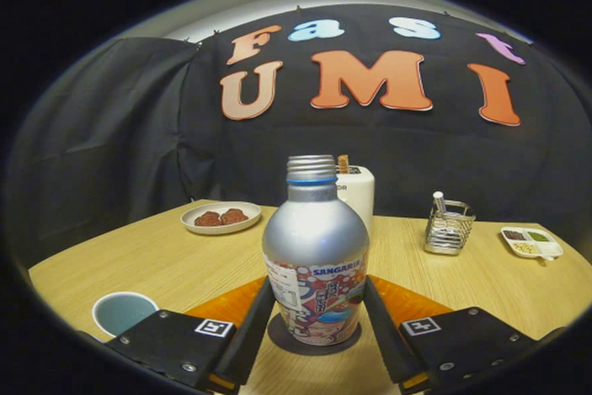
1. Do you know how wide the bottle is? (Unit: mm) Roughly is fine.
57 mm
